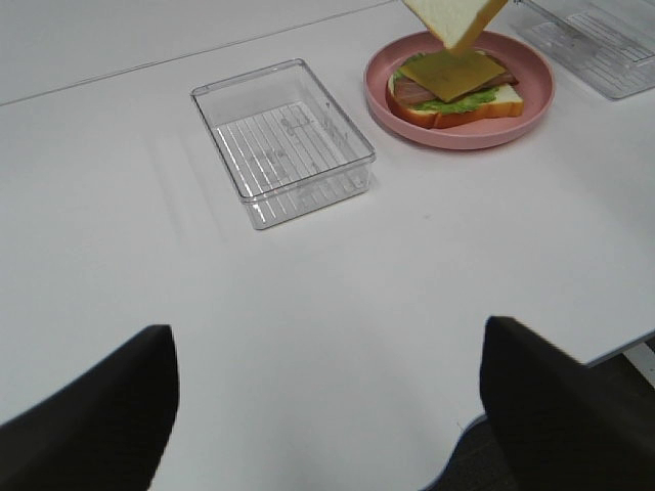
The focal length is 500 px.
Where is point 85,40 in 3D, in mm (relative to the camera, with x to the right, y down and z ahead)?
(-341, -260, 724)

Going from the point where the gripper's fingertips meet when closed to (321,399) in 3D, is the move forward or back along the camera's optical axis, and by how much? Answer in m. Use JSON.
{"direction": "forward", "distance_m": 0.244}

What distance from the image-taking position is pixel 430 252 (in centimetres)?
44.9

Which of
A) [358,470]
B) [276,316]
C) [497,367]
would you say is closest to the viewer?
[497,367]

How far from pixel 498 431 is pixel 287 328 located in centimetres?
30.3

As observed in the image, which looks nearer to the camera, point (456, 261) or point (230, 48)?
point (456, 261)

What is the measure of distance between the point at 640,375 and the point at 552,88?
849 millimetres

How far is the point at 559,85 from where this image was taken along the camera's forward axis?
601mm

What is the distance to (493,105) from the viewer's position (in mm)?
546

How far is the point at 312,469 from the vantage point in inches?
13.17

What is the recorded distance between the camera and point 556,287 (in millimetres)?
417

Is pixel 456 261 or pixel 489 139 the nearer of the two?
pixel 456 261

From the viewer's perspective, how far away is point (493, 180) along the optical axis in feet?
1.65

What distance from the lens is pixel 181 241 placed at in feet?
1.54

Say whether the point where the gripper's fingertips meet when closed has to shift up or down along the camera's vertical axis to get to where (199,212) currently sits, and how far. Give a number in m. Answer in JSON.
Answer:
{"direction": "up", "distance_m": 0.042}

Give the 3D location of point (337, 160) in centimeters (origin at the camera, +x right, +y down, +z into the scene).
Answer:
(1.2, -6.7, 53.5)

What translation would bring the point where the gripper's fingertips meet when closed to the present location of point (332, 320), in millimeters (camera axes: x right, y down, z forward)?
(5, 47, 286)

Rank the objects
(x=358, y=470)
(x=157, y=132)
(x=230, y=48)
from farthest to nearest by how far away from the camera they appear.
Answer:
(x=230, y=48) > (x=157, y=132) > (x=358, y=470)

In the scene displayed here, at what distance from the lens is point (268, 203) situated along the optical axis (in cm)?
45.7

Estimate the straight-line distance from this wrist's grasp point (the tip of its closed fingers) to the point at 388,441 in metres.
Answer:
0.26

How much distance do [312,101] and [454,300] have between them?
0.29 meters

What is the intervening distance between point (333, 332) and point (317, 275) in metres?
0.06

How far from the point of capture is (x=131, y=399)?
9.5cm

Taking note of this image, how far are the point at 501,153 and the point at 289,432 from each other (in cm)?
34.9

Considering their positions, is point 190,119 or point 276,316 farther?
point 190,119

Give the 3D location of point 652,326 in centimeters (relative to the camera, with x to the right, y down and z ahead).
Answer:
(25.1, 8.0, 39.1)

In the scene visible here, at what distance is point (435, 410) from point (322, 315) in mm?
112
